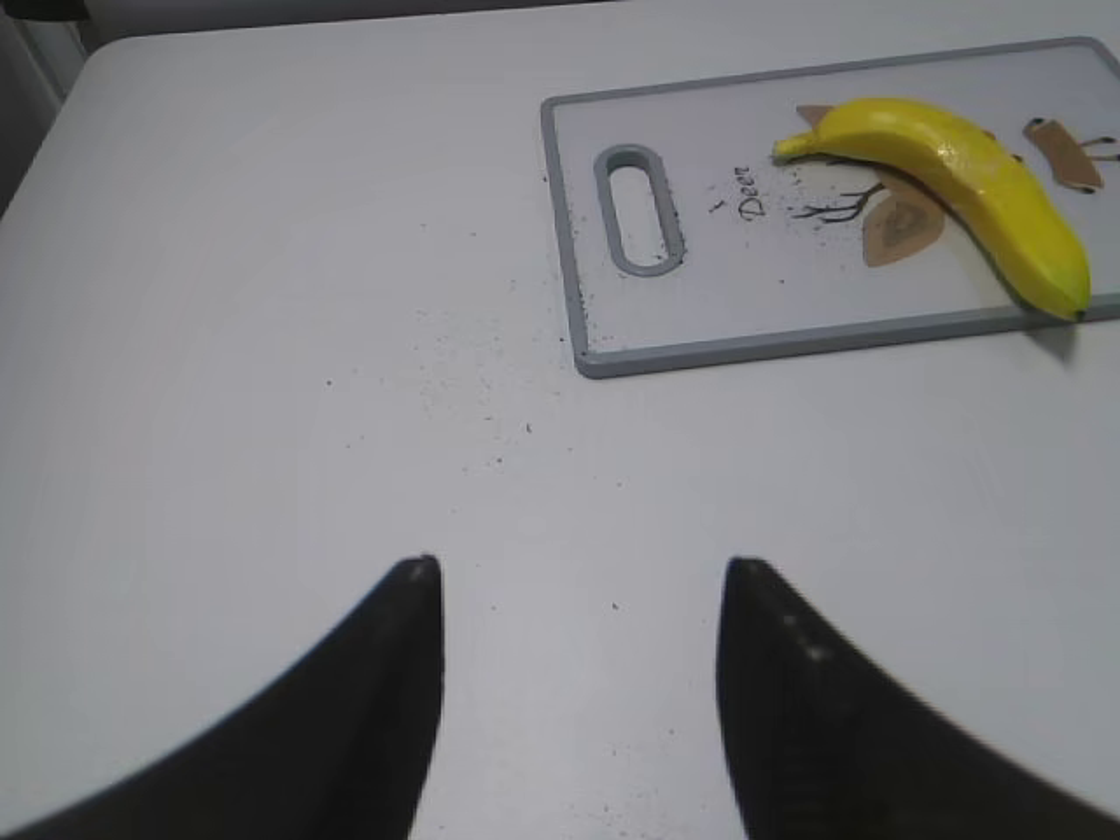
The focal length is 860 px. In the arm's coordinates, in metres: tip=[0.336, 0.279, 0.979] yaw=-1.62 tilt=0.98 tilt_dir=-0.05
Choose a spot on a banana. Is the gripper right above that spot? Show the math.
Banana: at (993, 193)
Spot straight below the gripper: below the picture
Gap right in the picture: about 0.210 m
Gap up in the picture: about 0.294 m
Picture right, in the arm's axes = (cos(yaw), sin(yaw)) = (cos(-1.62), sin(-1.62)) = (-0.049, -0.999)
Picture up, in the arm's axes = (-sin(yaw), cos(yaw)) = (0.999, -0.049)
Move = gap right * picture right + gap up * picture up = 0.210 * (-0.049, -0.999) + 0.294 * (0.999, -0.049) = (0.283, -0.224) m
Goal = tip + move = (0.336, 0.279) + (0.283, -0.224) = (0.619, 0.055) m
Length of the move = sqrt(0.283^2 + (-0.224)^2) = 0.361 m
Lined up (within 0.02 m)? 0.361 >= 0.02, so no
